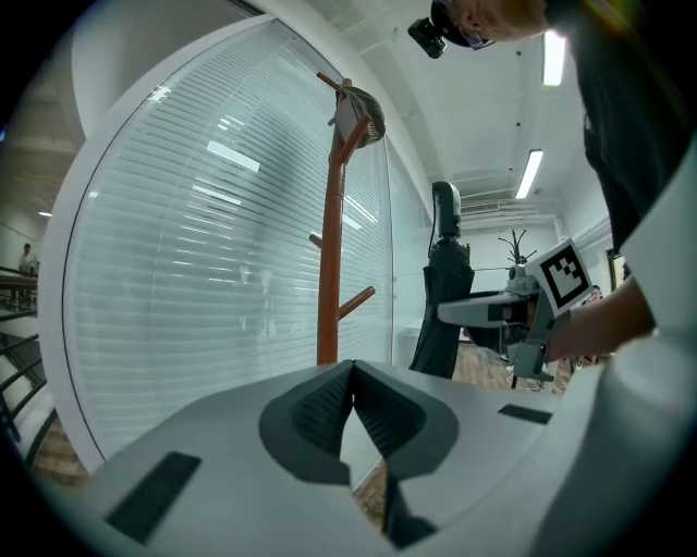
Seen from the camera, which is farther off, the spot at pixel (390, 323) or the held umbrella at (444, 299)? Farther: the spot at pixel (390, 323)
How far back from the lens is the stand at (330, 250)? It's roughly 24.7 centimeters from the lens.
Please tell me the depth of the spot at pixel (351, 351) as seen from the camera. That's 55.8 centimeters.
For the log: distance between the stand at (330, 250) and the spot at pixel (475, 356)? About 326.5 centimeters apart.
